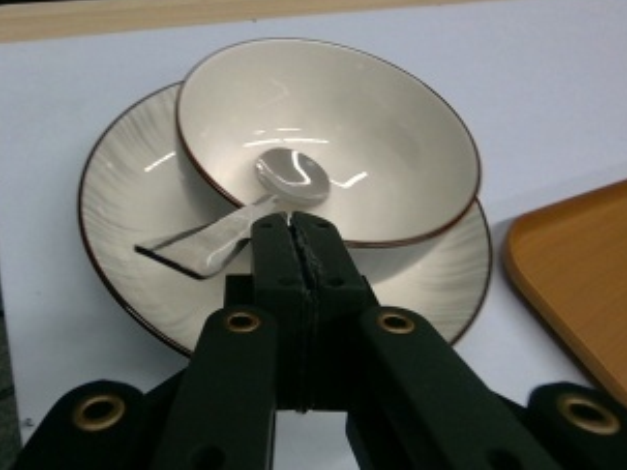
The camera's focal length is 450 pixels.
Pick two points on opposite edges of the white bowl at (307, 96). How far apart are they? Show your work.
Physical size ~ 11.3 cm
Edges: (182, 87), (477, 190)
Size in the image = sqrt((477 - 182)**2 + (190 - 87)**2) = 312 px
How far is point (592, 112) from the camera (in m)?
0.349
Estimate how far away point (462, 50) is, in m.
0.384
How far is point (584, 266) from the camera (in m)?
0.237
